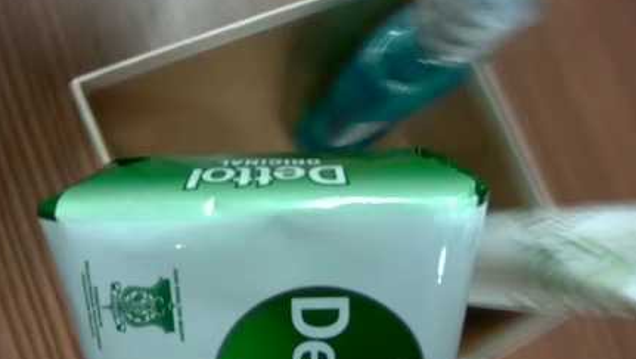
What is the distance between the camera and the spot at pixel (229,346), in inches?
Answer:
Estimated at 2.4in.
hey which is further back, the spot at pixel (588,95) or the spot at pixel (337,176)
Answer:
The spot at pixel (588,95) sits farther back.
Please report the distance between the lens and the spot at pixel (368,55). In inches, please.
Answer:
Estimated at 7.9in.
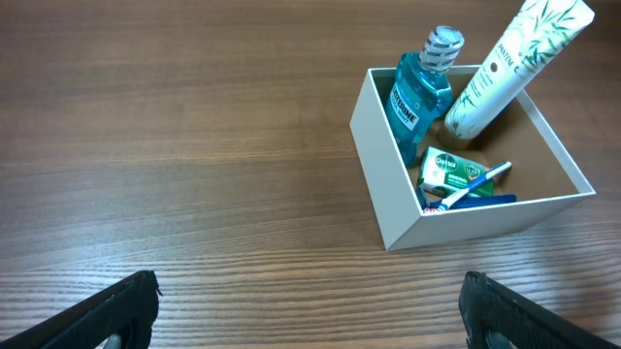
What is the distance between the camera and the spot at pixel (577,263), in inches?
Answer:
Estimated at 14.7in.
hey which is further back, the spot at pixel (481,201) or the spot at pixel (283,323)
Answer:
The spot at pixel (481,201) sits farther back.
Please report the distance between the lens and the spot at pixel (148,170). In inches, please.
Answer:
Estimated at 14.9in.
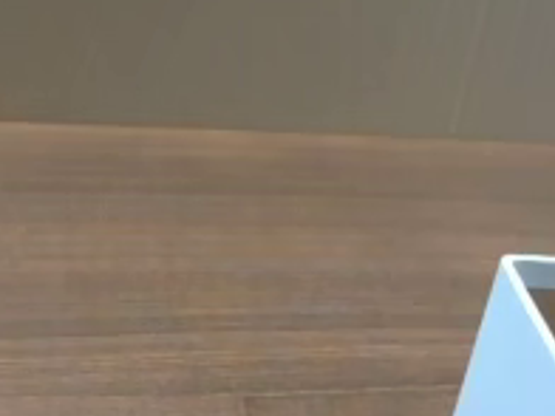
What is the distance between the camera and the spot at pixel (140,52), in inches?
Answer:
Estimated at 23.2in.
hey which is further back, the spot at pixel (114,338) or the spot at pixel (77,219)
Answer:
The spot at pixel (77,219) sits farther back.
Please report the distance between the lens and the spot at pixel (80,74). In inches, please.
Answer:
Estimated at 23.2in.
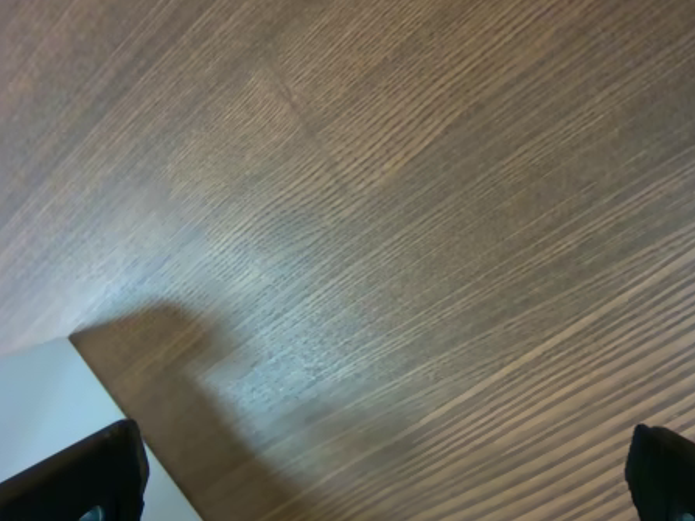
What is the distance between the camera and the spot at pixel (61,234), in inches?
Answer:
Estimated at 14.4in.
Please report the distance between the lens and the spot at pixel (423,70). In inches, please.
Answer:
Estimated at 10.3in.
